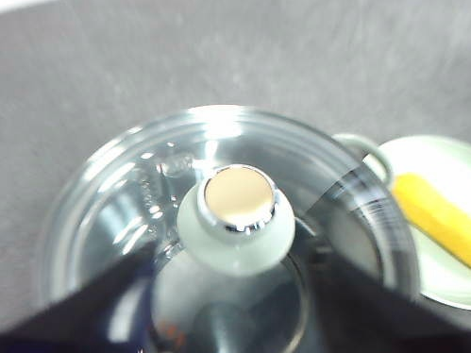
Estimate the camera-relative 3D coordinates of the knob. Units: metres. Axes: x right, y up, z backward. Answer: (0.004, -0.028, -0.232)
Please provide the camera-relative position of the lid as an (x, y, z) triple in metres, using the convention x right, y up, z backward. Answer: (-0.089, -0.028, -0.323)
